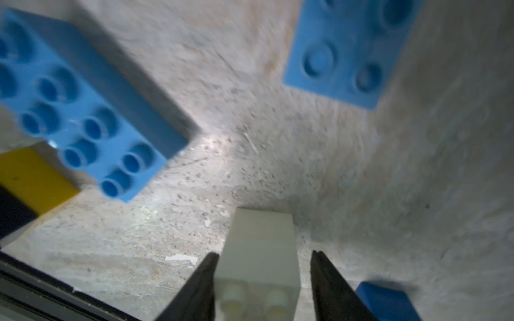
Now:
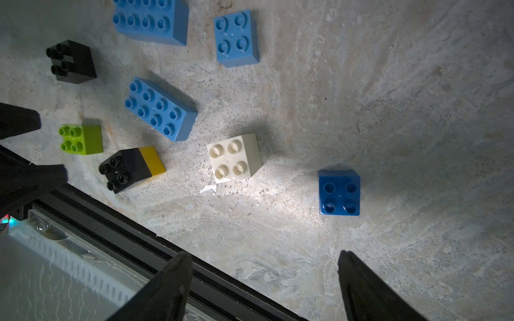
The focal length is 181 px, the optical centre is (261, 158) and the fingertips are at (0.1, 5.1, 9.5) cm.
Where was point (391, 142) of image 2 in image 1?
[468, 279]
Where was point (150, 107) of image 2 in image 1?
[64, 116]
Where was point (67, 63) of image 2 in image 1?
out of view
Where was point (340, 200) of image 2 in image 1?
out of view
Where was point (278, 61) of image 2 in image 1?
[389, 117]
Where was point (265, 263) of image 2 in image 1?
out of view
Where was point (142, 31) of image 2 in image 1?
out of view
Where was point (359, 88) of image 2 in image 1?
[481, 210]
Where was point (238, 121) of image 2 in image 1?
[269, 186]
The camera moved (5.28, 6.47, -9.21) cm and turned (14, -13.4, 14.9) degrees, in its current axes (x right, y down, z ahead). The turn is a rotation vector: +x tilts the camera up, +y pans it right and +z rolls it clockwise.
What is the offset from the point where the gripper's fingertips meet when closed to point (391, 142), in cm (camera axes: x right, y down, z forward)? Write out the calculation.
Same point in image 1: (468, 279)
Lens distortion: small
Corrected for the turn = (468, 279) rotated by (-14, 13.4, -14.9) degrees = (757, 329)
Parallax in x = 757 - 391 = 366 px
Pixels from centre = 757 - 261 = 496 px
Depth = (focal length * move right - pixels from centre * move ahead) / parallax = (181 * 5.28 - 496 * (-9.21)) / 366 = (955.68 - (-4568.16)) / 366 = 5523.84 / 366 = 15.1 cm
Right of the camera = (x - centre x) * depth / focal length = (391 - 261) * 15.1 / 181 = 10.8 cm
Down from the camera = (y - centre y) * depth / focal length = (142 - 158) * 15.1 / 181 = -1.3 cm
From the fingertips = (right, down, depth) - fingertips = (10.8, -1.3, 15.1) - (0.1, 5.1, 9.5) = (10.7, -6.4, 5.6) cm
Would closing now pinch that exact spot? no
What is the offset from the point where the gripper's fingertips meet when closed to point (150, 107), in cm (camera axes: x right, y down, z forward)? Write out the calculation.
Same point in image 1: (64, 116)
Lens distortion: small
Corrected for the turn = (64, 116) rotated by (-14, 13.4, -14.9) degrees = (140, 202)
Parallax in y = 202 - 107 = 95 px
Pixels from centre = 202 - 158 = 44 px
Depth = (focal length * move down - pixels from centre * move ahead) / parallax = (181 * 6.47 - 44 * (-9.21)) / 95 = (1171.07 - (-405.24)) / 95 = 1576.31 / 95 = 16.6 cm
Right of the camera ~ -10.2 cm
Down from the camera ~ -4.3 cm
From the fingertips = (right, down, depth) - fingertips = (-10.2, -4.3, 16.6) - (0.1, 5.1, 9.5) = (-10.3, -9.4, 7.1) cm
Would closing now pinch that exact spot? no
